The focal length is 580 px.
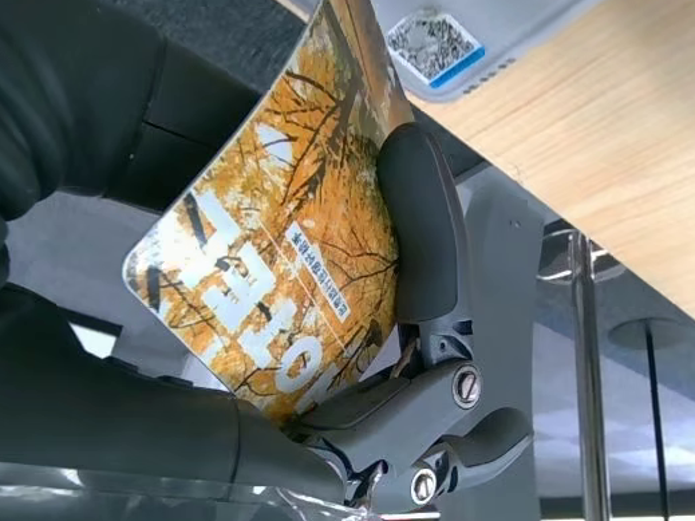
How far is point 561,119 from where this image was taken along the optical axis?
226mm

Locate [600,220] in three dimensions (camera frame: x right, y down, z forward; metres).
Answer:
(0.126, -0.020, 0.276)

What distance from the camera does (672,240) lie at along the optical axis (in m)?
0.280

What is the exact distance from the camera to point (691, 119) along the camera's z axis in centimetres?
21.6

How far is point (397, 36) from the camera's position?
16.5 centimetres

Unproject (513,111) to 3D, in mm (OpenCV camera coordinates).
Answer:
(66, -59, 227)

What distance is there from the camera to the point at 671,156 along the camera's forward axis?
0.767ft

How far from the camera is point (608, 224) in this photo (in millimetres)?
276

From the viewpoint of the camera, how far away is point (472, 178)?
4.488 ft

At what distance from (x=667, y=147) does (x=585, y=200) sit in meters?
0.045

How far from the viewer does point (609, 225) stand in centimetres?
27.8

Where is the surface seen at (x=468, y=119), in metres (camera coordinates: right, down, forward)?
(0.050, -0.057, 0.234)

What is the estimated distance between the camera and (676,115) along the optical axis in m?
0.215
